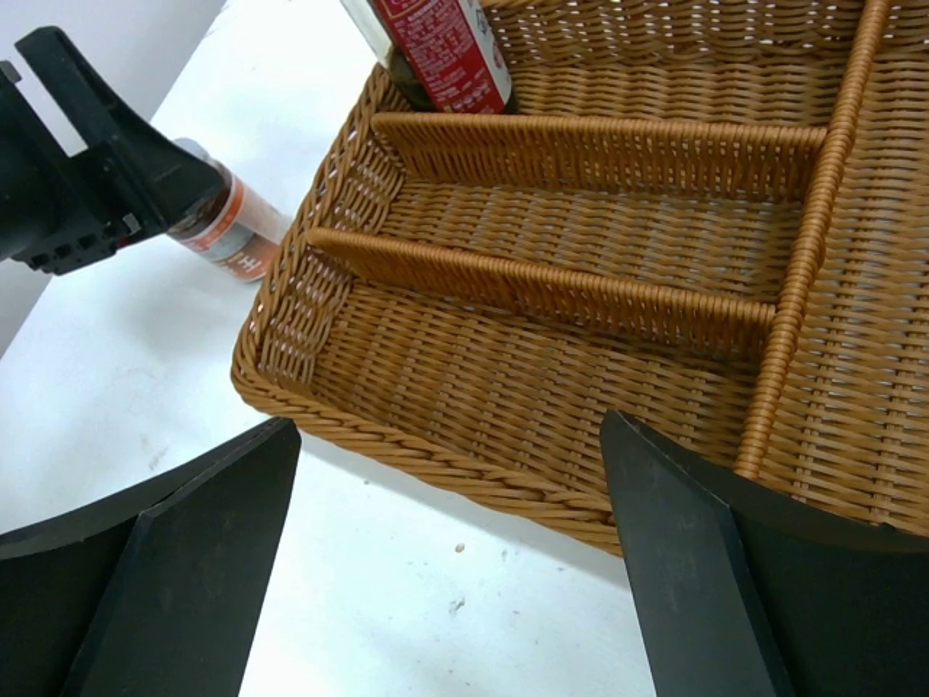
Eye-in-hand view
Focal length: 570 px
Find: distance between gripper tips and the wicker tray seen at (x=485, y=286).
a) 356 mm b) 238 mm c) 160 mm
c
